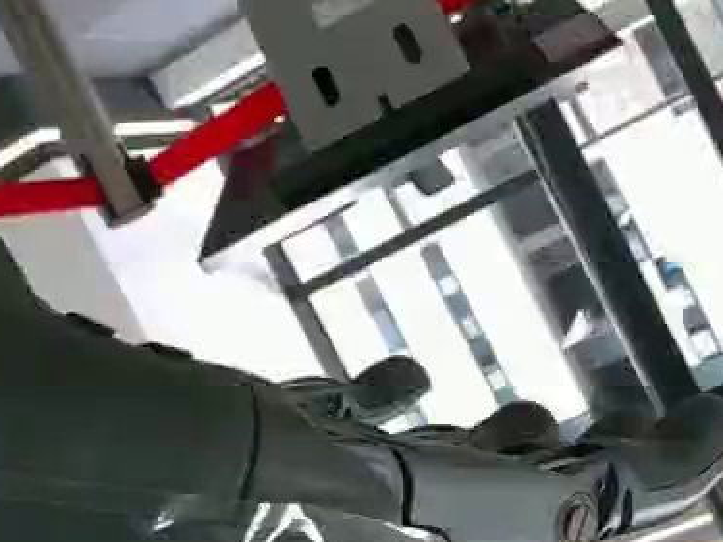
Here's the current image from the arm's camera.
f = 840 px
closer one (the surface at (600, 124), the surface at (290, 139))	the surface at (290, 139)
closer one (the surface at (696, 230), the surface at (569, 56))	the surface at (569, 56)
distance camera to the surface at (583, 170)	3.40 m
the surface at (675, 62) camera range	3.23 m
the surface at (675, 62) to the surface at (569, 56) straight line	2.66 m
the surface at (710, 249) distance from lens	3.25 m
